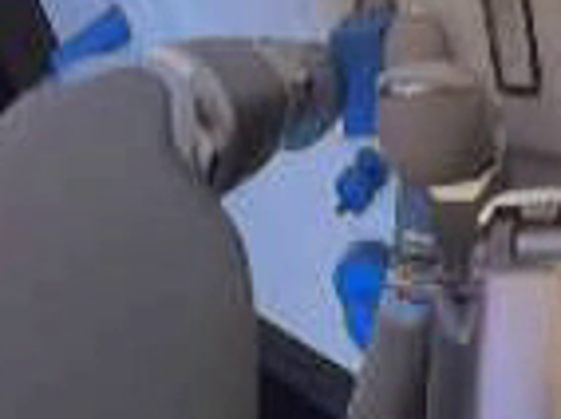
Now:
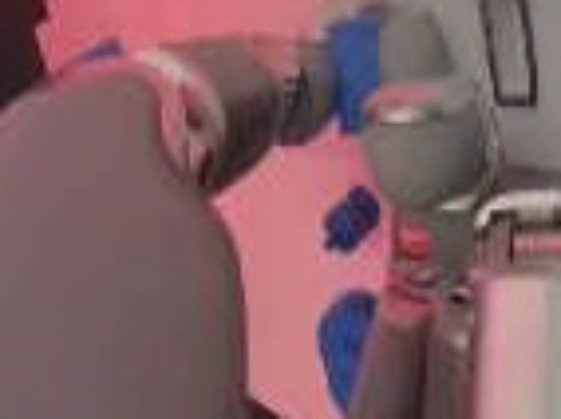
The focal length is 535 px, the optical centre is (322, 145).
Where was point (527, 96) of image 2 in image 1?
[530, 86]
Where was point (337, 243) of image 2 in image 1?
[348, 206]
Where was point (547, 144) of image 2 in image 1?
[550, 132]
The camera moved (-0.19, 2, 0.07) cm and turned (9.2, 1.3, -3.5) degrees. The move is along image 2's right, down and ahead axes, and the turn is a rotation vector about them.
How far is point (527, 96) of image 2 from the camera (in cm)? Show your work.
Match in image 1: (530, 86)
Lens distortion: too large to triangulate
Estimated depth ≈ 12.0 cm
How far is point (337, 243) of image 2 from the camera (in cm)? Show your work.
Match in image 1: (348, 206)
Lens distortion: too large to triangulate
Estimated depth ≈ 17.6 cm
